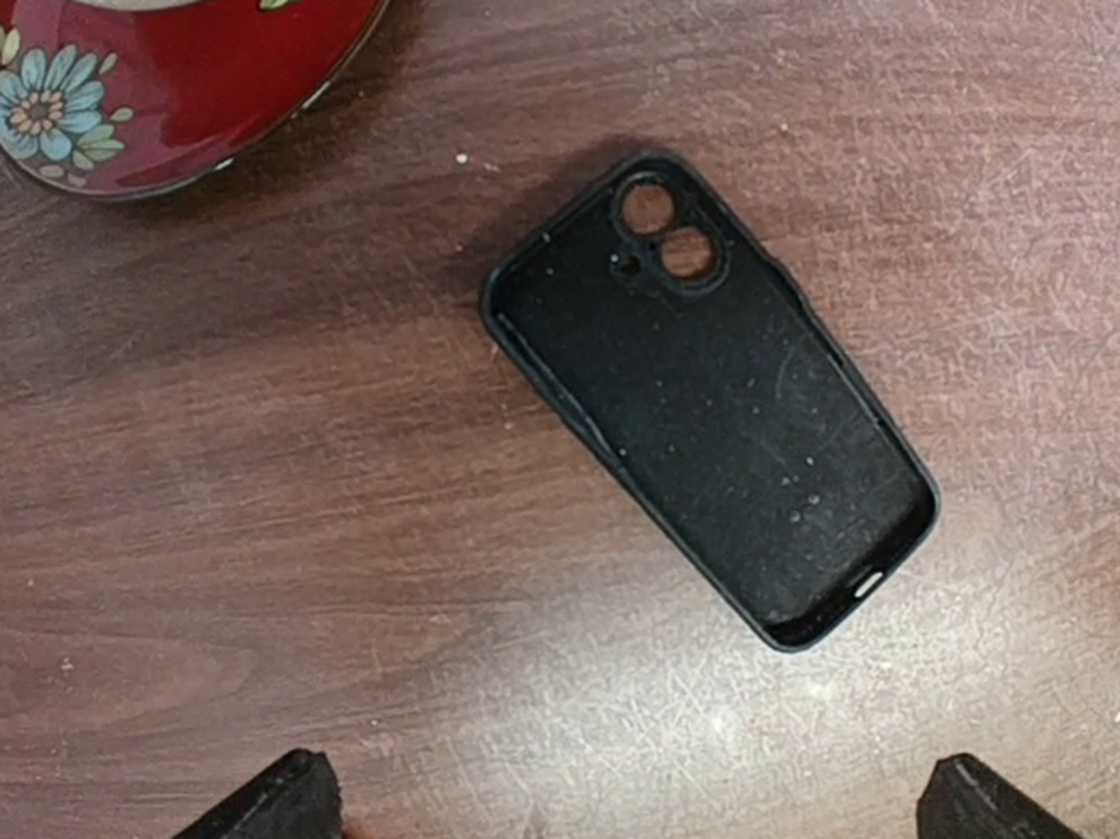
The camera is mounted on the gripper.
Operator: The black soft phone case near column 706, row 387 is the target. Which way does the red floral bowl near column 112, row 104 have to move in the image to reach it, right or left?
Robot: Right
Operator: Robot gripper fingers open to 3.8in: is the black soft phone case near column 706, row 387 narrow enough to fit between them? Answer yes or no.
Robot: Yes
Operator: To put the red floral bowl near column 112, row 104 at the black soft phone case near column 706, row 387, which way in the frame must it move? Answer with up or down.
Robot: Down
